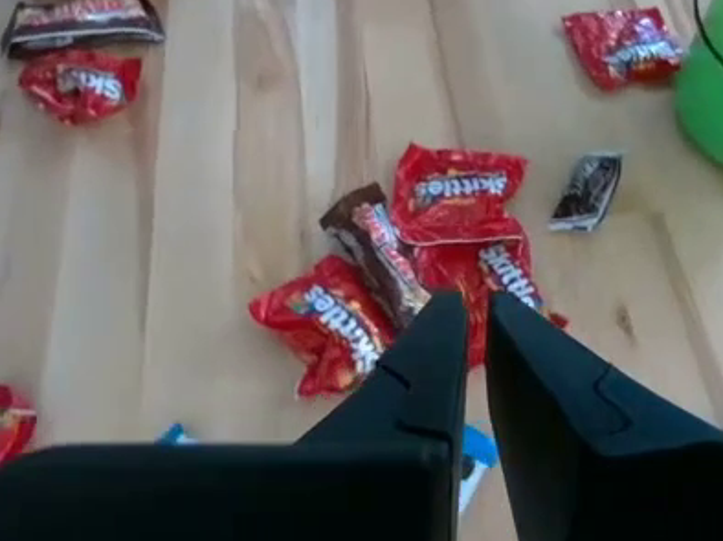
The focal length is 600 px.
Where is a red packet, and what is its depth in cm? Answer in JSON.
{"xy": [456, 186], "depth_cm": 34.9}
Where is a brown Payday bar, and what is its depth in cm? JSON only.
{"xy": [96, 21], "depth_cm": 37.4}
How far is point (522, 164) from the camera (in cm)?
37.0
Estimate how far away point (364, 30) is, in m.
0.423
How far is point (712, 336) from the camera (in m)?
0.342
